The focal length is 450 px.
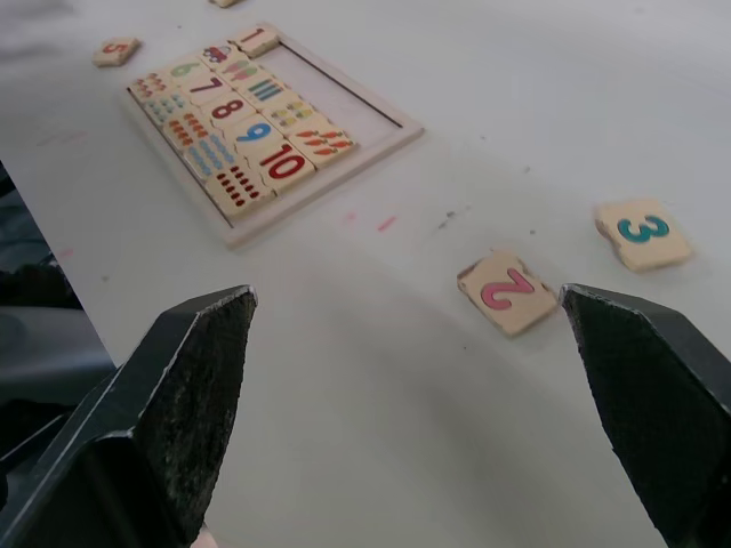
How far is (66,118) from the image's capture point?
321 mm

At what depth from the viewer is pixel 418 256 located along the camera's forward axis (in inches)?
8.23

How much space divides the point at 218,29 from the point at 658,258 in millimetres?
366

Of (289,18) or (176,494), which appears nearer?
(176,494)

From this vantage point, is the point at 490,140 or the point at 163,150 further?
the point at 163,150

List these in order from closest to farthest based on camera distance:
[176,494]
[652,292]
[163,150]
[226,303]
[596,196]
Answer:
[176,494], [226,303], [652,292], [596,196], [163,150]

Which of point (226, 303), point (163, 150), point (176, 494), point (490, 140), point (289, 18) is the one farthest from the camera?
point (289, 18)

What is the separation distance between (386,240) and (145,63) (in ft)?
0.905

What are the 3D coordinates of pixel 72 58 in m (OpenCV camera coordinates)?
(-0.248, -0.182, 0.375)

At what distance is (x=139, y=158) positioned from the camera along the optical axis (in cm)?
28.1

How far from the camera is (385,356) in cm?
18.1

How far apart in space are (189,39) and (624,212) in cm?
35.3

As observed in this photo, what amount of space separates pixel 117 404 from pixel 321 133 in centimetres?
23.0

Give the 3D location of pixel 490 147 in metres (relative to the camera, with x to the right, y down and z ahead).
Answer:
(0.069, -0.068, 0.245)

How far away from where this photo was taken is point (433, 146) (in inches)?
9.89

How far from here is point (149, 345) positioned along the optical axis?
0.068 meters

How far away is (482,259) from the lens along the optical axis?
0.201 m

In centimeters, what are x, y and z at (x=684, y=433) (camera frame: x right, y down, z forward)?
(4.7, 2.3, 6.4)

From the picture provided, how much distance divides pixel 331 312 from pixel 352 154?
0.331 feet

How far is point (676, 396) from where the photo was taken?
0.066 metres

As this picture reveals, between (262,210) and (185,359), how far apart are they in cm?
17.6

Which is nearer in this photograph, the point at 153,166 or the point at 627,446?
the point at 627,446

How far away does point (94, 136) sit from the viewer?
30.3 cm
